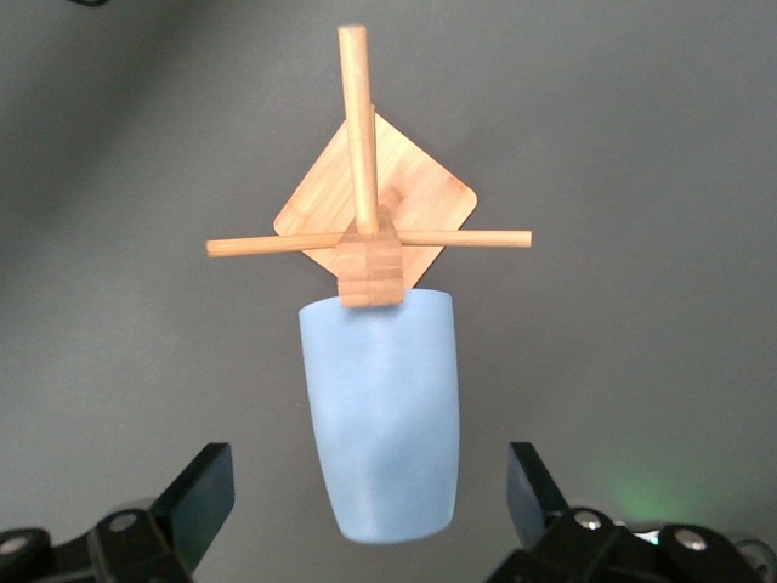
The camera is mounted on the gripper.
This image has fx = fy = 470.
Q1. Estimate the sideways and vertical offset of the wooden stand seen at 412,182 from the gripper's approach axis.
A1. The gripper should go 3.6 centimeters right and 13.7 centimeters up.

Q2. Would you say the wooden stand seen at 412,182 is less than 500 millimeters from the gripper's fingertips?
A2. Yes.

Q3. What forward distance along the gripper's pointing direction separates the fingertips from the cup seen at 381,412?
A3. Around 3.9 centimeters forward.

